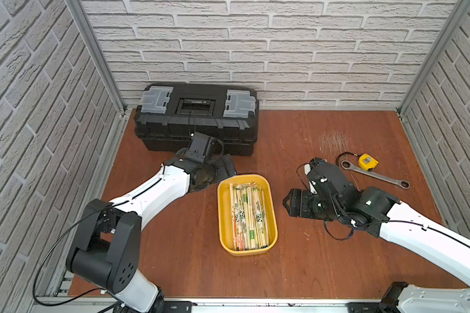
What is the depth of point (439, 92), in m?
1.046
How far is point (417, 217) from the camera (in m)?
0.510
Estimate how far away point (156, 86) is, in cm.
105.1
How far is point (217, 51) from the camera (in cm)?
107.1
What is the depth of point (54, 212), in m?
0.850
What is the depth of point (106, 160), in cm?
111.7
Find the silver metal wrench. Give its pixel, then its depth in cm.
(346, 164), 105.3 cm
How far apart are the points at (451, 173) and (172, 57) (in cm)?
104.4
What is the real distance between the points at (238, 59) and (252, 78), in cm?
10.2
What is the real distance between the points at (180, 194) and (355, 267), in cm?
56.1
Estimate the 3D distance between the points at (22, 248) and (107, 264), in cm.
44.7
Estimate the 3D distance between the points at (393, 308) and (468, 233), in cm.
44.5
